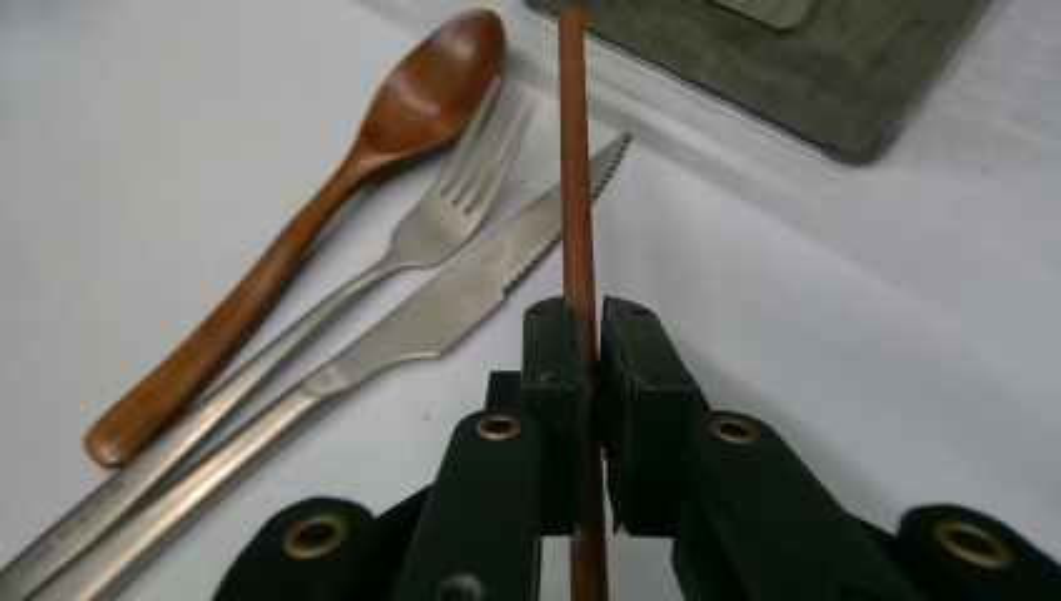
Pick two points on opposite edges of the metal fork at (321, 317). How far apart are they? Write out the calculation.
Real size ≈ 17.0 cm
Opposite edges: (116, 521), (532, 109)
Apparent size = √((532 - 116)² + (521 - 109)²) = 585 px
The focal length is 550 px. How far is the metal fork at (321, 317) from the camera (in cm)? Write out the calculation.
Distance = focal length × real size / apparent size = 550 × 17.0 / 585 = 16.0 cm
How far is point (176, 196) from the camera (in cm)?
19.5
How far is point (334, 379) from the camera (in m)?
0.151
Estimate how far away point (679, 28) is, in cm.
17.2
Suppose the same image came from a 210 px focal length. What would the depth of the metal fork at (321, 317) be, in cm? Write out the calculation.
Distance = focal length × real size / apparent size = 210 × 17.0 / 585 = 6.1 cm
